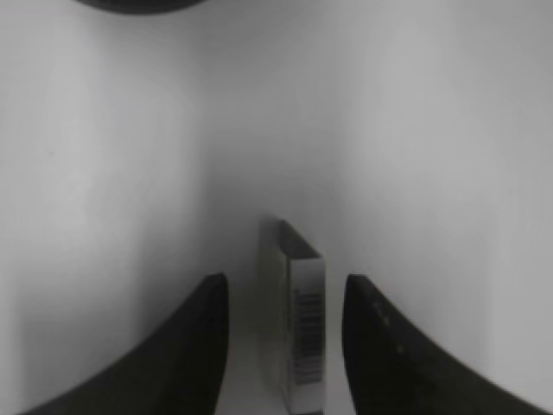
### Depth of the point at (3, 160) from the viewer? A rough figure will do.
about 0.11 metres

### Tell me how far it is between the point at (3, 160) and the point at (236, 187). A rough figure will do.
about 0.06 metres

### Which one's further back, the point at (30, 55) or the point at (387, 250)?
the point at (387, 250)

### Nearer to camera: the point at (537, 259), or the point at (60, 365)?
the point at (60, 365)

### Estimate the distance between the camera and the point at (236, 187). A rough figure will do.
about 0.13 metres

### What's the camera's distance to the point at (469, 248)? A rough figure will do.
about 0.15 metres

